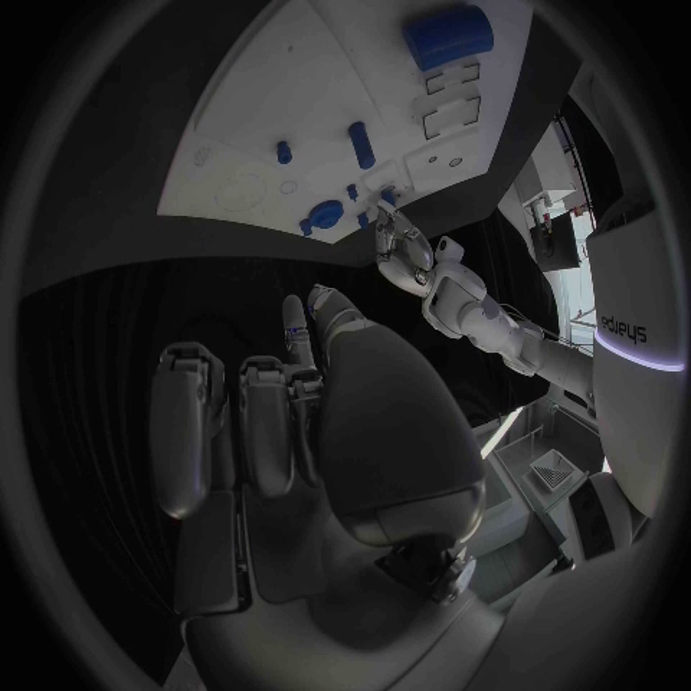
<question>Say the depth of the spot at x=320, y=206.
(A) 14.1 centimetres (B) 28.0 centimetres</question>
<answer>B</answer>
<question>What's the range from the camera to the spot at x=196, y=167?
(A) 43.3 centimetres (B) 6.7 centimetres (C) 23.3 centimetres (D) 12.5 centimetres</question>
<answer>D</answer>
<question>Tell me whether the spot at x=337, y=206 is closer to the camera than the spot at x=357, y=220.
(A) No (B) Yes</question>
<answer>B</answer>
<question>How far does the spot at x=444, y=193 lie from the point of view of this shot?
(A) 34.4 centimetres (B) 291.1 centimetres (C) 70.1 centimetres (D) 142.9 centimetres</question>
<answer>A</answer>
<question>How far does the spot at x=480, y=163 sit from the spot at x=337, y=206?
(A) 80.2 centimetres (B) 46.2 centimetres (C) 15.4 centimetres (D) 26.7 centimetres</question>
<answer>D</answer>
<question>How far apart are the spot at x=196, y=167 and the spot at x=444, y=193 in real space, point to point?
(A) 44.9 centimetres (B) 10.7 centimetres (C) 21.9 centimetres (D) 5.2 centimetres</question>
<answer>A</answer>
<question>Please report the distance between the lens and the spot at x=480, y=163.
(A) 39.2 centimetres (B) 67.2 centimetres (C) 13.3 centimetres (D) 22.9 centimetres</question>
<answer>D</answer>
